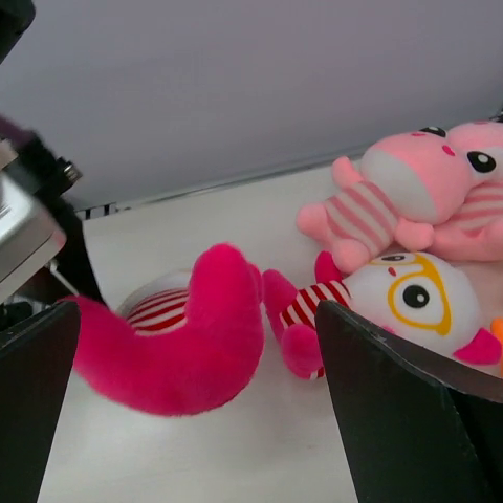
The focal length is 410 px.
After turning this image 90 degrees to the right, is the pink animal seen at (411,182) in the top or bottom half?
Bottom

Seen from the wrist camera, should the robot steer its gripper left or right to approach the pink animal?
Right

